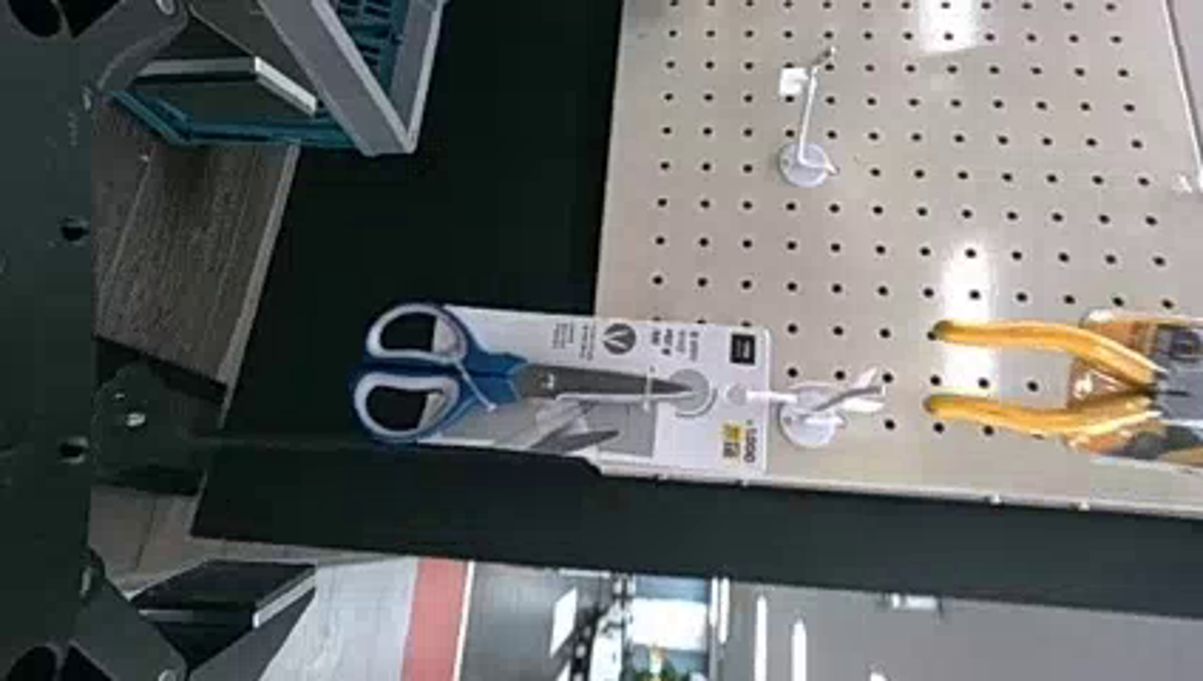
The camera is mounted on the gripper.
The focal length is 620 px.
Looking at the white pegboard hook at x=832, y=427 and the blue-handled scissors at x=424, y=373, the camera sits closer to the blue-handled scissors.
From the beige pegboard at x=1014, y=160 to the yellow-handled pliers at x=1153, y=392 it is 20.0 centimeters.
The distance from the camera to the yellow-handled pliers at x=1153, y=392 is 28.4 centimeters.
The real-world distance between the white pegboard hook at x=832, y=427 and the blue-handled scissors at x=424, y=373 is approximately 23.9 centimeters.
